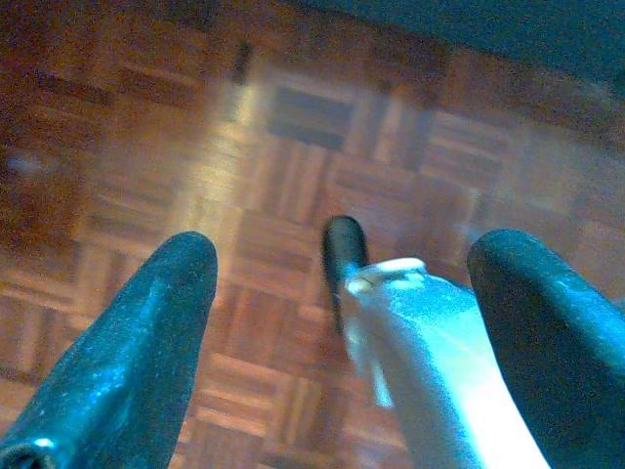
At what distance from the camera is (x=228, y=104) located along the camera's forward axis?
0.62 meters

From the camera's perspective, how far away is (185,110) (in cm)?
62.7

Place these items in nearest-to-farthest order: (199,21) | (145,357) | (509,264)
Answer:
(145,357) < (509,264) < (199,21)

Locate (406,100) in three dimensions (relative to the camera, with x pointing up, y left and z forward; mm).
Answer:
(208, -141, 622)

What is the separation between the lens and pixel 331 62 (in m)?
0.62

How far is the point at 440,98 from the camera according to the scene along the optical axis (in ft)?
2.04

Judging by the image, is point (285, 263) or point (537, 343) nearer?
point (537, 343)

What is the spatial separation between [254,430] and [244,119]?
1.704ft

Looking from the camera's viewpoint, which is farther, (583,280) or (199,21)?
(199,21)

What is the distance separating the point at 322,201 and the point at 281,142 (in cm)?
11.4

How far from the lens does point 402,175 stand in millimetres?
634

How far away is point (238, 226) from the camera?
2.108ft

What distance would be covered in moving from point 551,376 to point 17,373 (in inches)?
33.56

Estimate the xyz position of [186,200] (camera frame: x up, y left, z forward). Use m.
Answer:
(0.053, 0.209, 0.640)

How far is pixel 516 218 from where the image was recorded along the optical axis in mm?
640

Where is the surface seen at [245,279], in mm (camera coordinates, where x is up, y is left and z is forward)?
(-76, 115, 651)

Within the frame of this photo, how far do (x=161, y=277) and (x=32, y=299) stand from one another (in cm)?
74.5

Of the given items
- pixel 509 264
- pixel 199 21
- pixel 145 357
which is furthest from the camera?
pixel 199 21

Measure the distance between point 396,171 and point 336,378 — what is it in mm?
355

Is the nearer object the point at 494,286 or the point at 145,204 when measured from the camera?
the point at 494,286

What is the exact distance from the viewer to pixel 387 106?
624 mm

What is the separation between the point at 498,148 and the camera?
0.63 meters

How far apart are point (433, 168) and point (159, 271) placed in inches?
23.87
